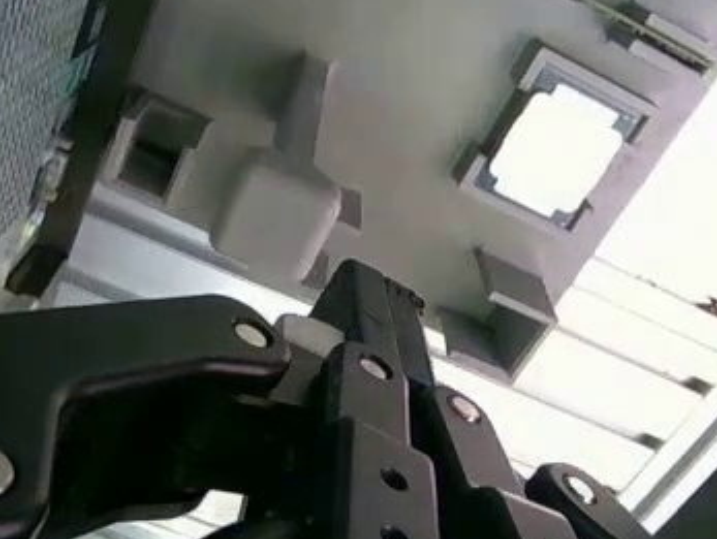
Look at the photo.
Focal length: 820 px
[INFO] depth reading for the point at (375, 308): 0.153 m
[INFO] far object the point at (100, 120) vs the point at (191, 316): the point at (100, 120)
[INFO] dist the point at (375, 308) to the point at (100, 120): 0.223 m
